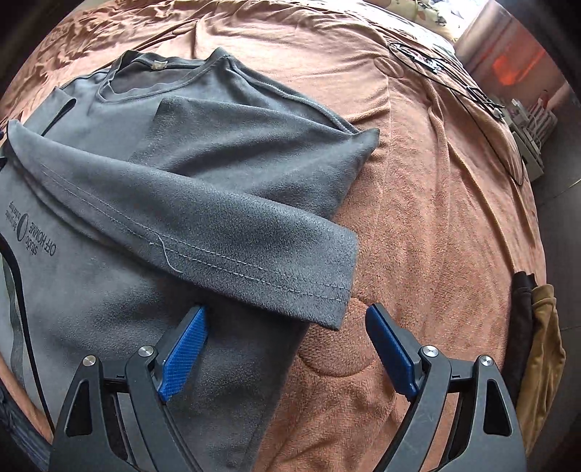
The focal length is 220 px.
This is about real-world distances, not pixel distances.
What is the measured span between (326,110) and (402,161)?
95 millimetres

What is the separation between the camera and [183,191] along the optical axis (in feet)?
0.381

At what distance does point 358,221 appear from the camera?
0.176 metres

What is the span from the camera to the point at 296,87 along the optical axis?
22.2 centimetres

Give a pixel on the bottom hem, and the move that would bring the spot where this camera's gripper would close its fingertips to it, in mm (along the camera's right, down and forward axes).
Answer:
(225,261), offset (-32, -28, -17)

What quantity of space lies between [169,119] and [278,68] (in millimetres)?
175

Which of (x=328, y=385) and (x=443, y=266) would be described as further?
(x=443, y=266)

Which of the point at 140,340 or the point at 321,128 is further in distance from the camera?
the point at 321,128

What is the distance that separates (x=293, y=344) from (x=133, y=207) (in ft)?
0.422

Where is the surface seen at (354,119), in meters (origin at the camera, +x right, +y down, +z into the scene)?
(0.072, -0.135, 0.209)

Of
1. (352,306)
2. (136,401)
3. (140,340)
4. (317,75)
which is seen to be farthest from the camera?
(317,75)

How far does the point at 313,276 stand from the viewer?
0.113 meters

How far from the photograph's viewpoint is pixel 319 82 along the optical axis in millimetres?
231

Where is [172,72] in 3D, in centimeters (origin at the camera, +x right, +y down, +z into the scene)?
(-14.6, -22.1, 19.9)

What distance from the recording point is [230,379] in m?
0.111

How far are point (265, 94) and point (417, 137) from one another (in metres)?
0.190

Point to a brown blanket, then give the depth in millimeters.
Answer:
[436, 182], 205 millimeters

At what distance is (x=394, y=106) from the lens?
0.236 meters

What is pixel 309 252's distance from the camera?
11.6 cm
